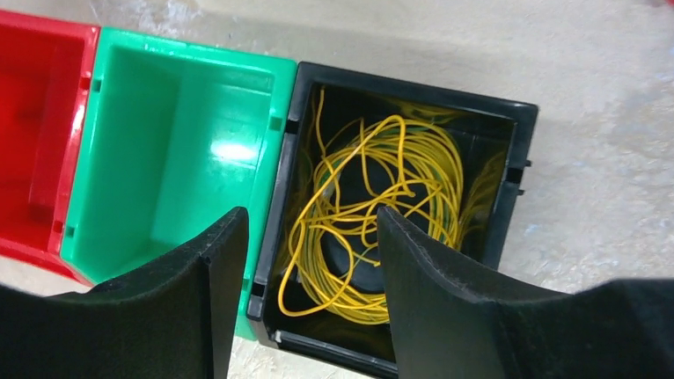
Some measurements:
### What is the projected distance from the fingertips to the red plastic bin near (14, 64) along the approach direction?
About 0.161 metres.

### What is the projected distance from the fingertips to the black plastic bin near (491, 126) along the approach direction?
About 0.060 metres.

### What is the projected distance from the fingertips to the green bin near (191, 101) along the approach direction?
About 0.145 metres.

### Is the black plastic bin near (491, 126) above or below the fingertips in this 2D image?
In the 2D image, the black plastic bin near (491, 126) is above the fingertips.

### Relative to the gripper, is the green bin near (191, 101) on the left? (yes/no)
yes

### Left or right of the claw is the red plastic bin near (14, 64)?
The red plastic bin near (14, 64)? left.

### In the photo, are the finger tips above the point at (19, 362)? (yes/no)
Yes.

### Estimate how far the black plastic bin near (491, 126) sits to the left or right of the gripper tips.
Looks like 0.092 metres to the right.

